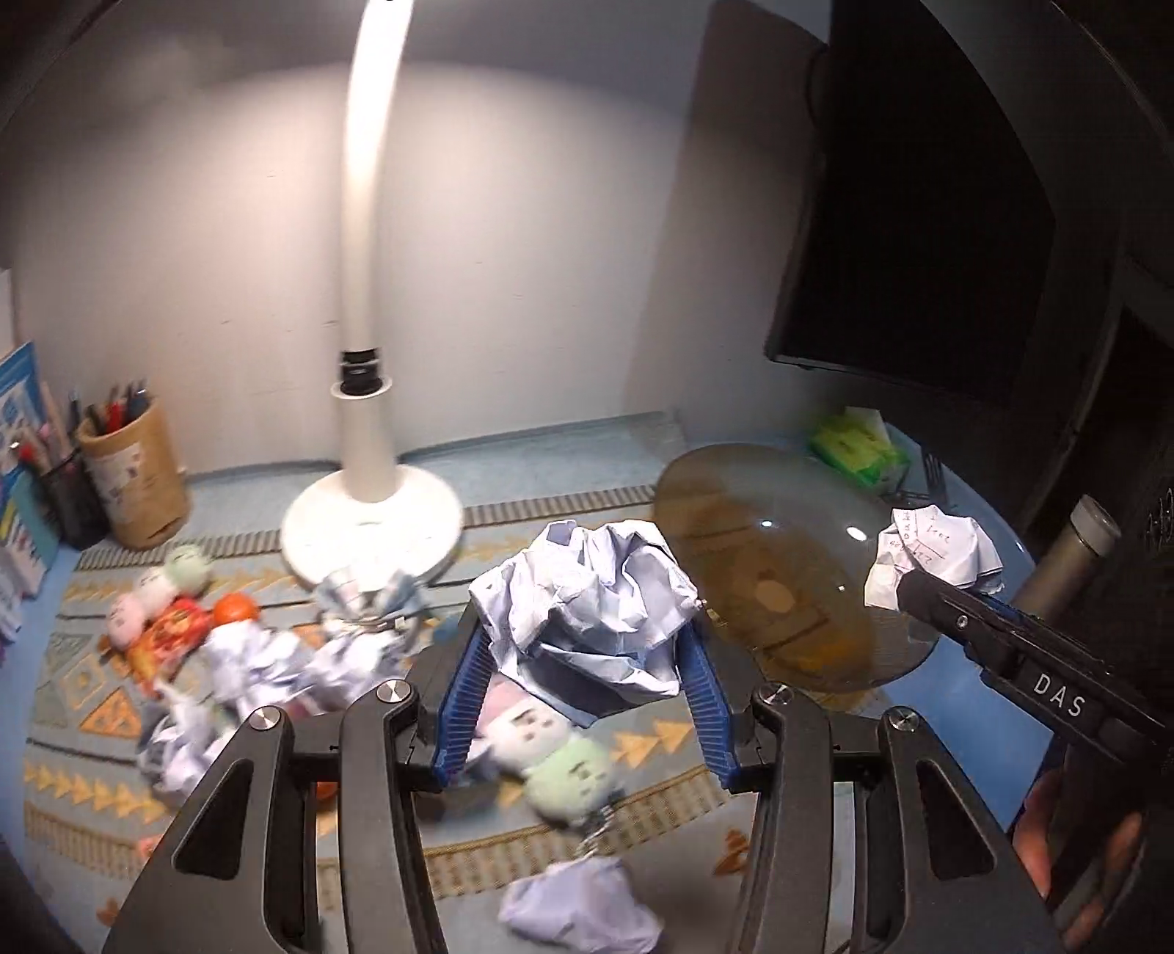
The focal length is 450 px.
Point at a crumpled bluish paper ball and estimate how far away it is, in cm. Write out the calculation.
Position in the image: (595, 610)
Edge pixels: (492, 653), (690, 582)
Apparent size = sqrt((690 - 492)^2 + (653 - 582)^2) = 210 px
Actual size: about 5.0 cm
Depth = focal length * actual size / apparent size = 450 * 5.0 / 210 = 10.7 cm
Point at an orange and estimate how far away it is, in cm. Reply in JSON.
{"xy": [235, 610], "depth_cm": 23.0}
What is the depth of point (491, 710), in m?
0.225
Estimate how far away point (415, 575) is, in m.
0.294
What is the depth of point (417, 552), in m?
0.325
